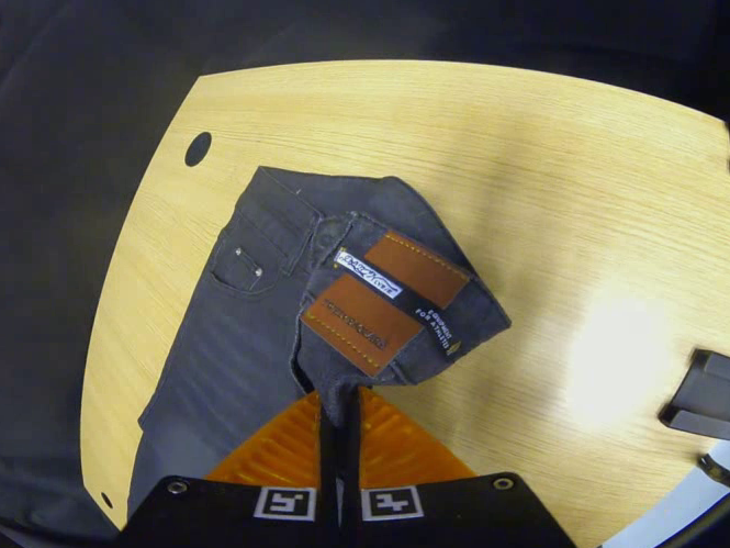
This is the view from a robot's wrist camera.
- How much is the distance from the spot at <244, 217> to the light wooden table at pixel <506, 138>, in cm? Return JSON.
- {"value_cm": 22.5}
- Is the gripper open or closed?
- closed, pinching the fabric
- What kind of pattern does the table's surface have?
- wood grain
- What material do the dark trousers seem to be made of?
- denim
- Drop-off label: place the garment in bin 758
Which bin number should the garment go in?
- bin 758
